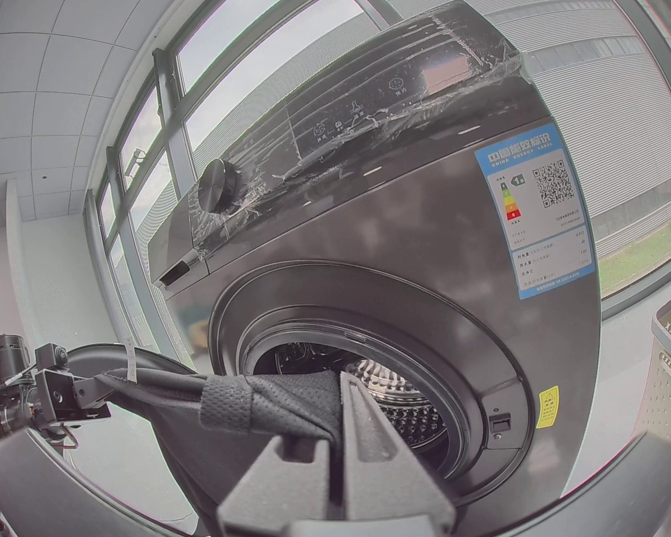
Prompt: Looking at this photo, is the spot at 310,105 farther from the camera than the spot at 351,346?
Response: No

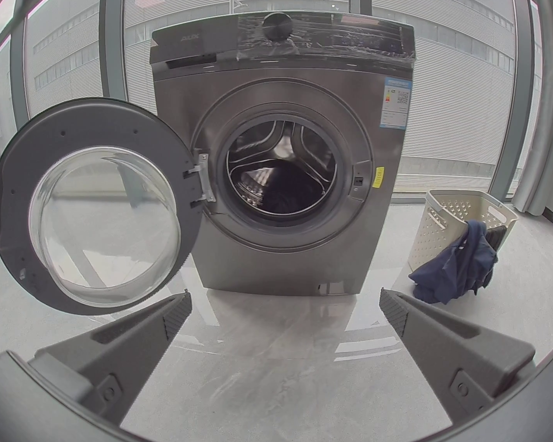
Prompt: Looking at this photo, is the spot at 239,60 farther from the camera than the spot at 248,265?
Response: No

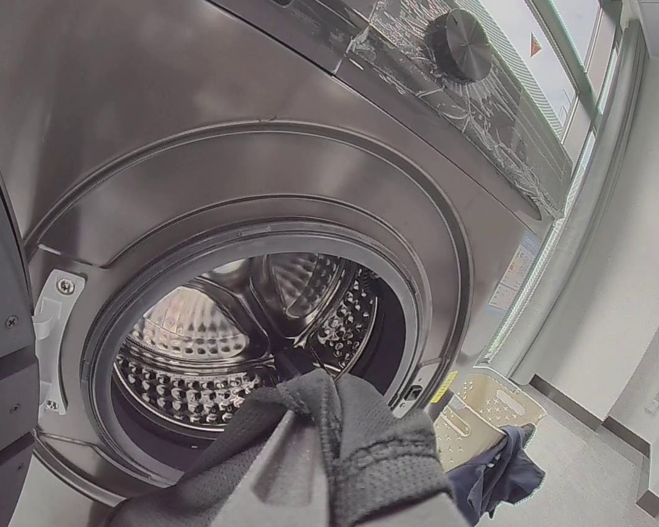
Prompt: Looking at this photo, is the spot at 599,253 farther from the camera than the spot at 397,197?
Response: Yes

